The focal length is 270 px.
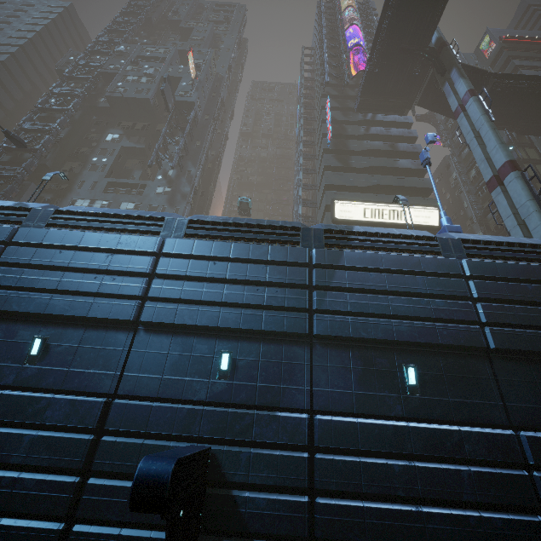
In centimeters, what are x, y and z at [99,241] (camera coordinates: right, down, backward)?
(-682, -115, -1088)

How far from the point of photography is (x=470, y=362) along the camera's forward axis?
908 centimetres

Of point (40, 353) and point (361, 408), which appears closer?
point (361, 408)

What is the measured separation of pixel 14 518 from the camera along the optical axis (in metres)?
6.82

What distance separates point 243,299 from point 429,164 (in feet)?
46.4

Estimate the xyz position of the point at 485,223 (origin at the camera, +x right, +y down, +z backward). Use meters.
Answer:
(27.16, -5.92, -34.40)

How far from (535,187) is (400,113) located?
55.4 ft

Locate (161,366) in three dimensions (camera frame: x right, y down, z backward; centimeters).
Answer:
(-350, 309, -877)

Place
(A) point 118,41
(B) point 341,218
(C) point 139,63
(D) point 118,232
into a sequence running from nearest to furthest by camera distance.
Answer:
(D) point 118,232 → (B) point 341,218 → (C) point 139,63 → (A) point 118,41

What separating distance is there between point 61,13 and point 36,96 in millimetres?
20666

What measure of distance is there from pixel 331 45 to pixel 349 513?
173ft

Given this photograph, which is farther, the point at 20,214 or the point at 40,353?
the point at 20,214

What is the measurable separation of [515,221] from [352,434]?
18150 millimetres

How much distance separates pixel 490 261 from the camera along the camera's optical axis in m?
11.0

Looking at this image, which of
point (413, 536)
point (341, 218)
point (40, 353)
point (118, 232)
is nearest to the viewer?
point (413, 536)

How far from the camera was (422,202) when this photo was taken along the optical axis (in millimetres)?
28379

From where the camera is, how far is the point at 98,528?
6706mm

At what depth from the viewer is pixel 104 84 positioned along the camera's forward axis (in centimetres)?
4023

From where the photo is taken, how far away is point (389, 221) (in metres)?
26.6

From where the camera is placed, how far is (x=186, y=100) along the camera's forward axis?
36082mm

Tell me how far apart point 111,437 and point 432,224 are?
29220 millimetres

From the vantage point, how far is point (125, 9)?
51.9 metres
